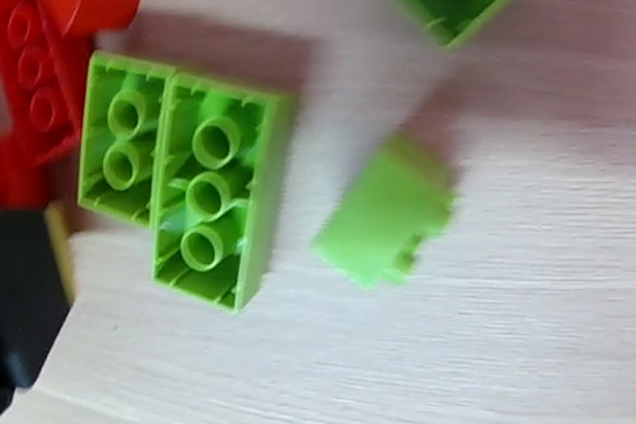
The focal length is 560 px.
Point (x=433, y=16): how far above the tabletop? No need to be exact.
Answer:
2 cm
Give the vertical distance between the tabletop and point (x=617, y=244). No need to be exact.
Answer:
0 cm
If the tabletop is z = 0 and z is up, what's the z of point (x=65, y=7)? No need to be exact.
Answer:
3 cm
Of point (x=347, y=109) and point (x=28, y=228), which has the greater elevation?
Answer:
point (x=28, y=228)
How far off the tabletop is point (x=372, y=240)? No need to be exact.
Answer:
3 cm
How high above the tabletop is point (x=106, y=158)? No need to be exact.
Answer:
2 cm
